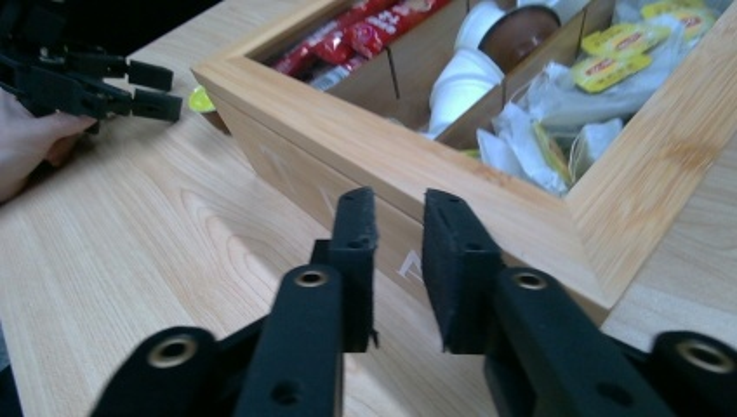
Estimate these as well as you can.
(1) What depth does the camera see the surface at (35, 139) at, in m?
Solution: 0.32 meters
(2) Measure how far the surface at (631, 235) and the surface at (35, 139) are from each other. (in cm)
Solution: 42 centimeters
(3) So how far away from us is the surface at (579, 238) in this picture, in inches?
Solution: 4 inches
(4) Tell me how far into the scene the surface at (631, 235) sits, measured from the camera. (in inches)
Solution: 4 inches
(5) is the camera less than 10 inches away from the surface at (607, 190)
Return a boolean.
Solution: true
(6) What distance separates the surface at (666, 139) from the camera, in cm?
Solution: 11 centimeters
